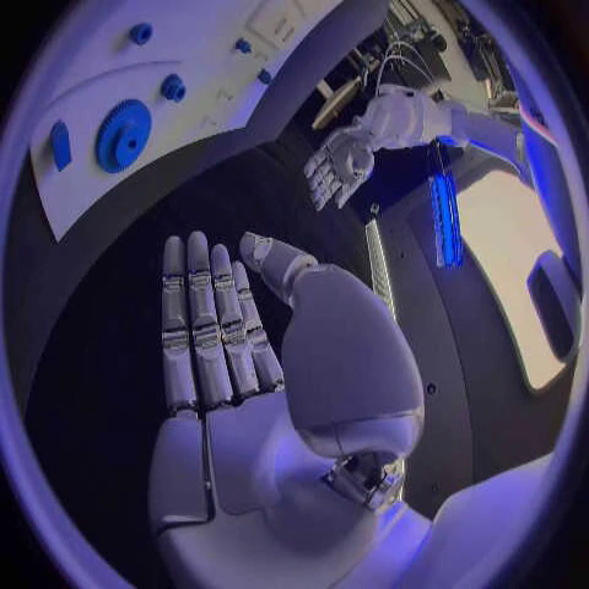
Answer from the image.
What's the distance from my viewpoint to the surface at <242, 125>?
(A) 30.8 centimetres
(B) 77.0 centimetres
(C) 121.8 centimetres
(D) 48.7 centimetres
A
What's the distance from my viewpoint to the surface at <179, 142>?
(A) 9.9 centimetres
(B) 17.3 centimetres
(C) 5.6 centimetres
B
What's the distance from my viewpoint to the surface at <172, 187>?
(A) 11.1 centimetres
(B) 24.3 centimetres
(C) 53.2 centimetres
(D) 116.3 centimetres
B
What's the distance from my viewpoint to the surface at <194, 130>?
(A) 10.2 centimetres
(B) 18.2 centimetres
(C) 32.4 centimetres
B
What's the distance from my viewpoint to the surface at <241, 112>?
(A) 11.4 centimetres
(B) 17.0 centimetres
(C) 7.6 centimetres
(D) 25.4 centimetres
D
